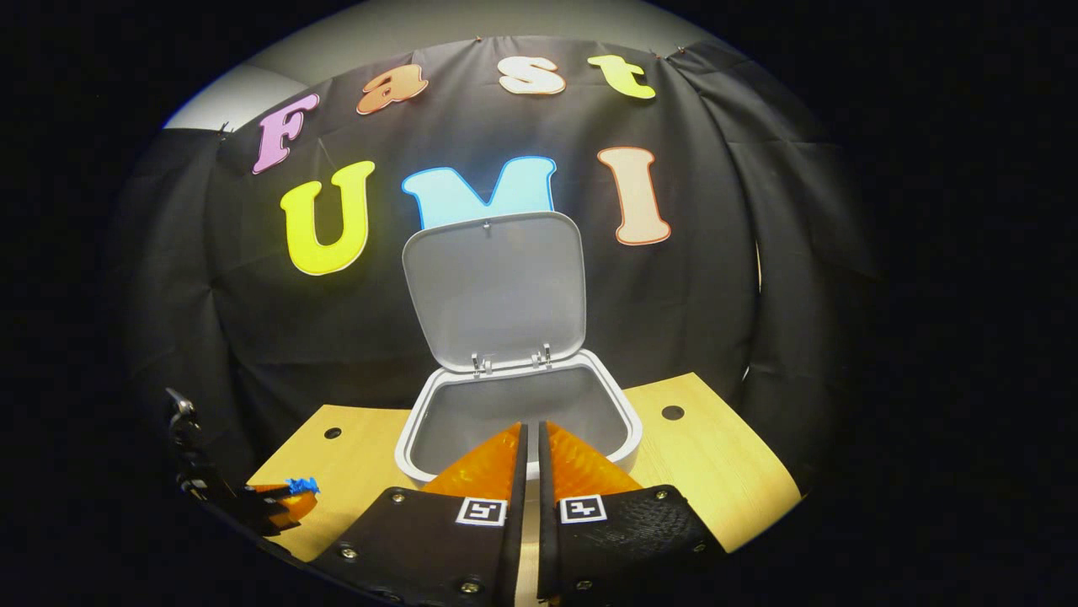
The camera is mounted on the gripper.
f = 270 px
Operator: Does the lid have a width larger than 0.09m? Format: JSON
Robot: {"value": true}
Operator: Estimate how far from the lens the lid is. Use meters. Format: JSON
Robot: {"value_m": 0.285}
